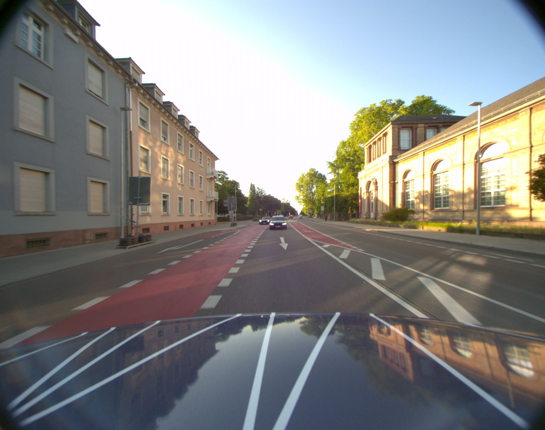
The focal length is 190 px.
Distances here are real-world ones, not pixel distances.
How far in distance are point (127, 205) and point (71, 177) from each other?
3675 mm

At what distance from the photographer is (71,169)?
973 centimetres

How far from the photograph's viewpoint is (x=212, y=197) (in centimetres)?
2815

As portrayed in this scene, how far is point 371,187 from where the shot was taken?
121 feet

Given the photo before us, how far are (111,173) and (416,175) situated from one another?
32464 mm

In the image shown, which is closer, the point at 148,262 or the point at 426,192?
the point at 148,262

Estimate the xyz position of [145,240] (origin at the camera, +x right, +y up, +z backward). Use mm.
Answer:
(-7365, -1363, -10979)

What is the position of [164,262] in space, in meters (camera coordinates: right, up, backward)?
(-4.17, -1.73, -7.28)

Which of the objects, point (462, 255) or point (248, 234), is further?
point (248, 234)

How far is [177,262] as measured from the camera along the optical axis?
7.15 metres

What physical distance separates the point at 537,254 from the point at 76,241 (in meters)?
20.8

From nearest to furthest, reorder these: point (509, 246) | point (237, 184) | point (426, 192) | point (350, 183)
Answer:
point (509, 246), point (426, 192), point (350, 183), point (237, 184)

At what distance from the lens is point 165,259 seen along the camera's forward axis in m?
7.86

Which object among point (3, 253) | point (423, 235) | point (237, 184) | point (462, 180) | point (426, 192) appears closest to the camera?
point (3, 253)

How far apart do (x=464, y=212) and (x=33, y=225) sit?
3152cm

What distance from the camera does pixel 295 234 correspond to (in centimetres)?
1601

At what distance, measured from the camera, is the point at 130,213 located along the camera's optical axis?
44.7ft

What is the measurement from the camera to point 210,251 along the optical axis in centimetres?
930

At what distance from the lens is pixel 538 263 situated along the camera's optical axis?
6.80 m

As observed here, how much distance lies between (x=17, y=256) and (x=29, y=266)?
171cm

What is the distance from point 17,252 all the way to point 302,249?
11676 mm

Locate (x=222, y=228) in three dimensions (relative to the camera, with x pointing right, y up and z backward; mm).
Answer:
(-6145, -1427, -23280)

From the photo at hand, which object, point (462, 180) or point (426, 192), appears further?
point (426, 192)
